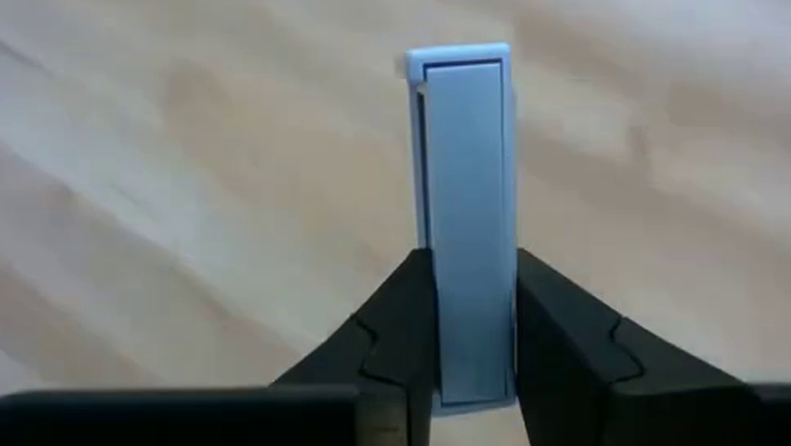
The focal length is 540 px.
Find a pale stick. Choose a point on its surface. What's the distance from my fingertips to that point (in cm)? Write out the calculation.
Where the fingertips would meet: at (484, 281), depth ≈ 10.9 cm
Pale stick: at (466, 216), depth ≈ 8.7 cm
Forward = object depth - fingertip depth = 8.7 - 10.9 = -2.2 cm
Right of the fingertips ≈ -0.5 cm
Down from the fingertips ≈ -1.4 cm
Total distance = √(forward² + right² + down²) = √((-2.2)² + (-0.5)² + (-1.4)²) = 2.7 cm
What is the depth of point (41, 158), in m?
0.278
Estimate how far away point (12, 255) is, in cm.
26.3
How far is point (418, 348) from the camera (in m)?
0.069
